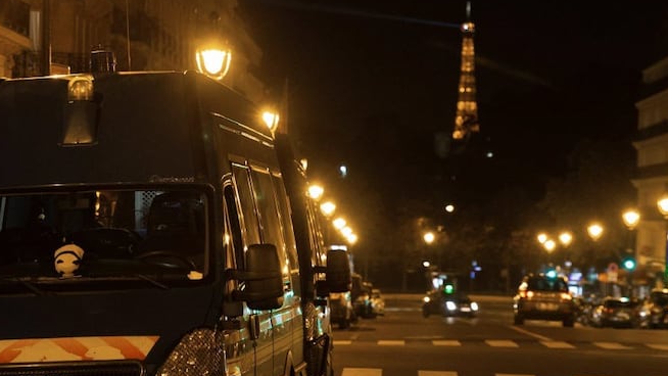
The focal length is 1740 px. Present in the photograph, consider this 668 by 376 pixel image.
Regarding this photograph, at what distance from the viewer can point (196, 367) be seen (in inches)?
384

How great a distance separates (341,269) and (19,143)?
5.20 m

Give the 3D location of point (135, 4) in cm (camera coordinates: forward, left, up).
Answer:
(6593, 754, 696)

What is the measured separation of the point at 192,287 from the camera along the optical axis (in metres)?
10.2

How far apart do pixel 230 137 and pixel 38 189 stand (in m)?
1.72

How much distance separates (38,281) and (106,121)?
1313 mm

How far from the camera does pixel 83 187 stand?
10.9 meters

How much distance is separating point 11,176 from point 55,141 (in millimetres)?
369

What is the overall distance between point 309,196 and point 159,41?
182ft

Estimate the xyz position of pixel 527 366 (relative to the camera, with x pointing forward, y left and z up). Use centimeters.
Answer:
(2877, -320, -295)

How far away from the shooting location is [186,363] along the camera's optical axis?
31.9 feet

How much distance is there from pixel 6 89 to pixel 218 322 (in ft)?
7.88

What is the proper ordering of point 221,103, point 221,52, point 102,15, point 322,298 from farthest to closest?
point 102,15, point 221,52, point 322,298, point 221,103

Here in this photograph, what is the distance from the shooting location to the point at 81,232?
1087 cm

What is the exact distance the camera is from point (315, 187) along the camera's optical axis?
5182cm

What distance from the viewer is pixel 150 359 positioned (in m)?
9.65

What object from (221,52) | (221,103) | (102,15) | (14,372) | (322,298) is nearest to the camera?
(14,372)

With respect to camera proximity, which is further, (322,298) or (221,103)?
(322,298)

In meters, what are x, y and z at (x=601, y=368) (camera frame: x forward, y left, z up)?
(28.64, -4.39, -2.96)

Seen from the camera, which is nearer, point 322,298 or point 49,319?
point 49,319

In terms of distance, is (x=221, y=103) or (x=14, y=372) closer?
(x=14, y=372)

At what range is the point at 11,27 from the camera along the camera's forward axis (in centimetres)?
4464

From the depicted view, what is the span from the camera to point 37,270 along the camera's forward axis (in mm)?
10586
